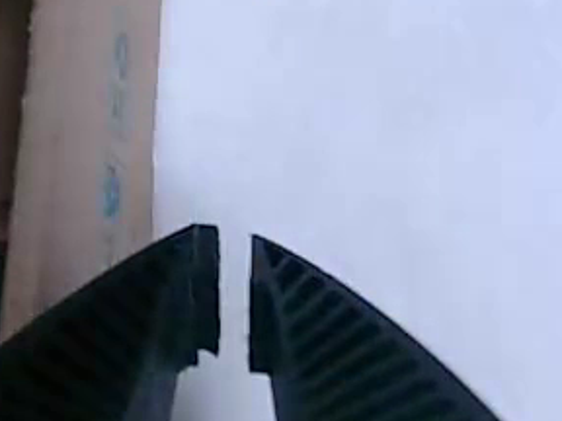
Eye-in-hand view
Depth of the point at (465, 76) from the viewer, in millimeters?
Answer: Somewhere near 156 mm.
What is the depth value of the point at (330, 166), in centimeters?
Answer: Roughly 15.6 cm from the viewpoint.
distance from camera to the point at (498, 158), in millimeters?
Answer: About 153 mm.
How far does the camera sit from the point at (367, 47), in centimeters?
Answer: 15.9 cm or so.
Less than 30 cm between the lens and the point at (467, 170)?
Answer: Yep
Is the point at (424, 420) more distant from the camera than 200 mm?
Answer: Nope
